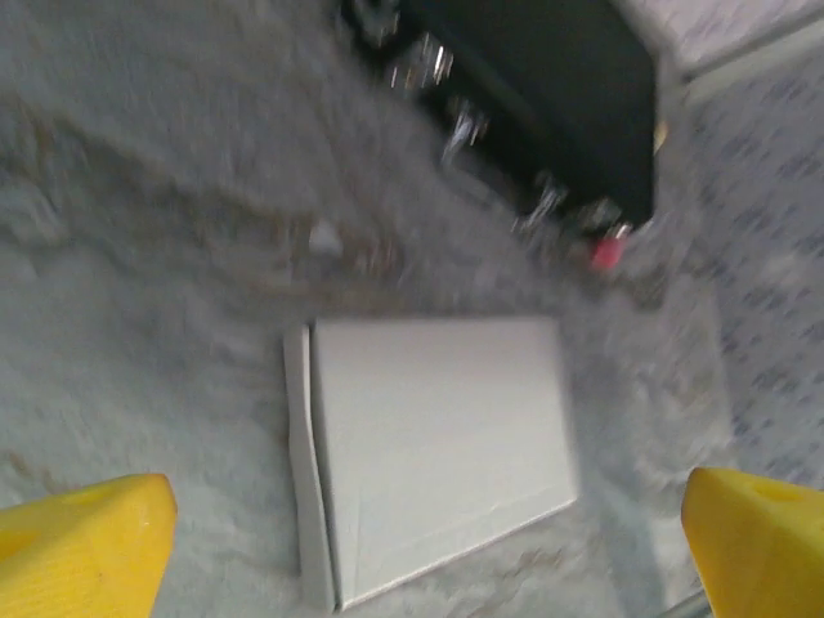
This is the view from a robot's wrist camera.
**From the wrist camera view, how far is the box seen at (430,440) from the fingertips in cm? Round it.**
18

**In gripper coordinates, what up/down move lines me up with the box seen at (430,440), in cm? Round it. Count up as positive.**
-11

